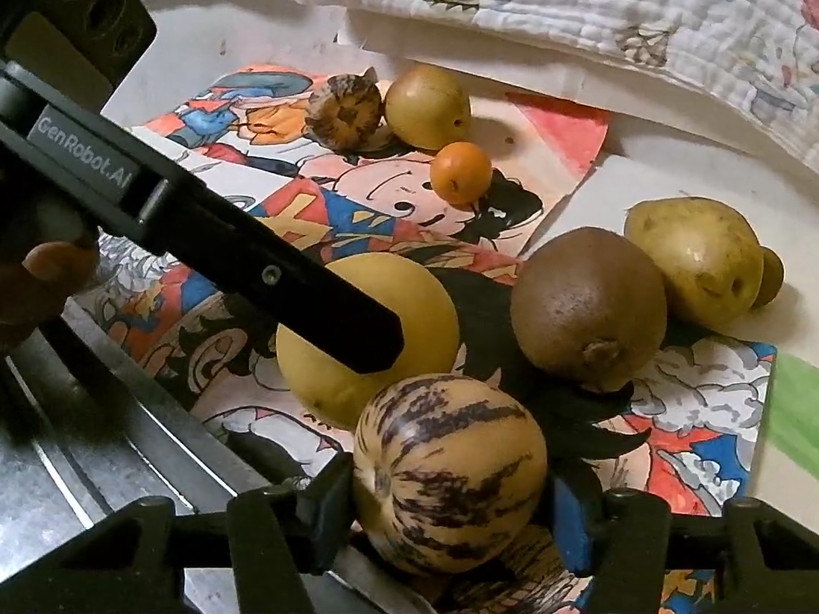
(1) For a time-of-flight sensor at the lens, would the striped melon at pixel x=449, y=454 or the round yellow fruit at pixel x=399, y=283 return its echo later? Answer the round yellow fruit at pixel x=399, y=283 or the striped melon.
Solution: The round yellow fruit
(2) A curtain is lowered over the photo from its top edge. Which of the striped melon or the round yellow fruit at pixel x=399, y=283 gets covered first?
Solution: The round yellow fruit
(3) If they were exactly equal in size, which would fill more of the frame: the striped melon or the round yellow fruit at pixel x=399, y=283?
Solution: The striped melon
